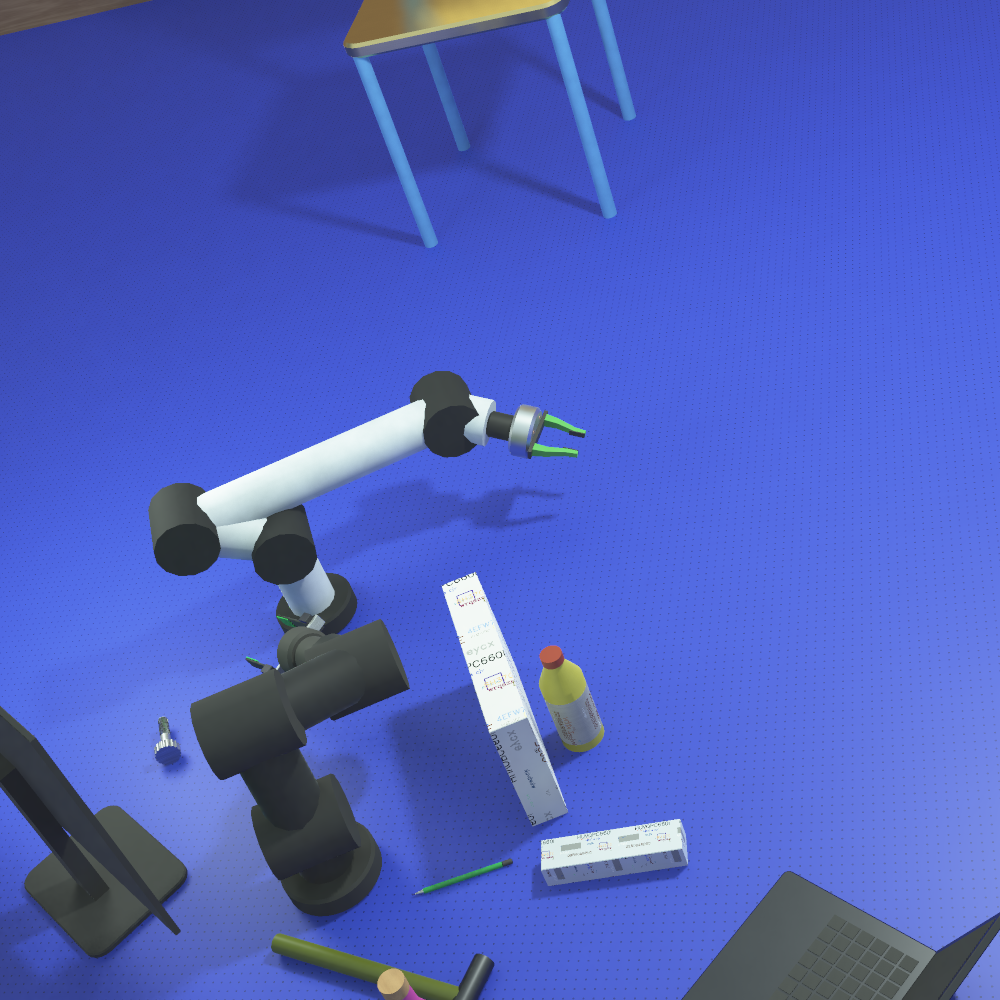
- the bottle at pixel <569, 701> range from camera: 203 centimeters
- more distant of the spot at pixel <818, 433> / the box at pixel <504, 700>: the spot at pixel <818, 433>
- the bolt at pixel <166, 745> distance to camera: 229 centimeters
